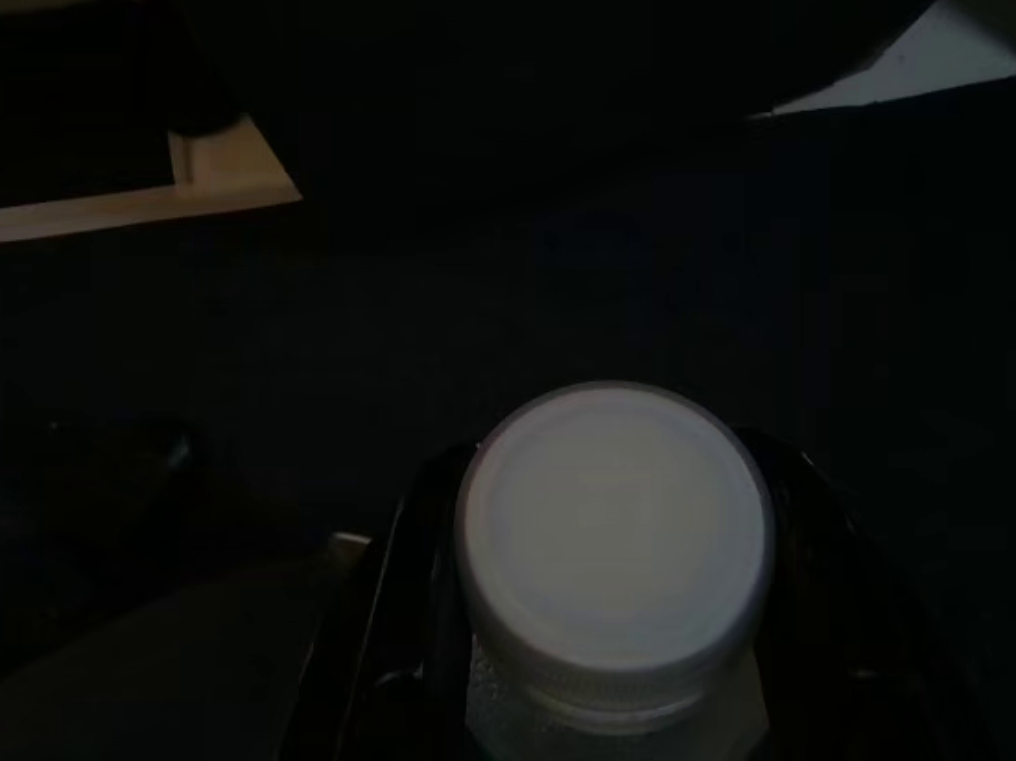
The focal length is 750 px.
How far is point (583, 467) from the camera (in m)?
0.081
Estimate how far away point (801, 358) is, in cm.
67.2
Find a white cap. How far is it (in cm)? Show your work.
Location: (614, 513)
Edges: (458, 557), (771, 557)
Apparent size = 771 - 458 = 313 px
Physical size ~ 3.2 cm
Depth = focal length * physical size / apparent size = 750 * 3.2 / 313 = 7.7 cm
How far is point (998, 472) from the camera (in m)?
0.658
